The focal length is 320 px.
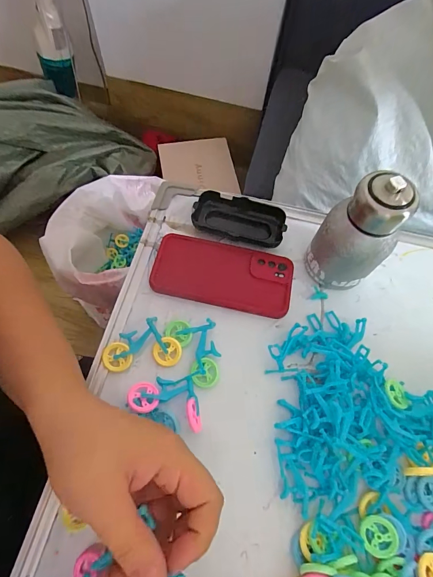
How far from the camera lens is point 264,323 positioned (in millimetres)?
358

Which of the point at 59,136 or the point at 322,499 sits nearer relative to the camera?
the point at 322,499

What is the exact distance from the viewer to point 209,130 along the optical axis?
3.491ft

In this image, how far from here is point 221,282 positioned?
0.368 metres

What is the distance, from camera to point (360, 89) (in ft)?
1.707

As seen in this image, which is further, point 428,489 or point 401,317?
point 401,317

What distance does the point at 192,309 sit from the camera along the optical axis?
0.362 metres

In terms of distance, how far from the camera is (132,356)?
0.325 metres

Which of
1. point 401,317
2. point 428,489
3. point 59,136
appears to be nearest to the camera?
point 428,489

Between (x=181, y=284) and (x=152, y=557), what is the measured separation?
0.820 feet

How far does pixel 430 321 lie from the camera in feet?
1.230

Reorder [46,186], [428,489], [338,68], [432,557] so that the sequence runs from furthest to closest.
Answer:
[46,186] → [338,68] → [428,489] → [432,557]

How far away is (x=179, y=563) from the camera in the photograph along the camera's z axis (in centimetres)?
17.7

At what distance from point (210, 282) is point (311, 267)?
4.68 inches

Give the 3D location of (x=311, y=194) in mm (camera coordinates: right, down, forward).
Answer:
(172, -169, 587)

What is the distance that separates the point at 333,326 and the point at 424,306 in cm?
12.2

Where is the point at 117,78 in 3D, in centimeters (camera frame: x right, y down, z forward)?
(-30.0, -63.6, 98.5)

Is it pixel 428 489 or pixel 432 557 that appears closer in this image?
pixel 432 557

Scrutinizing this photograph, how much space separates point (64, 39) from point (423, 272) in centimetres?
109.6

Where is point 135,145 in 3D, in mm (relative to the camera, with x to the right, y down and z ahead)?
(-250, -438, 998)

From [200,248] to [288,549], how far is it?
1.000 ft

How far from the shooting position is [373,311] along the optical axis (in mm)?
375

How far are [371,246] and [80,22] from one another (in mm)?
1184
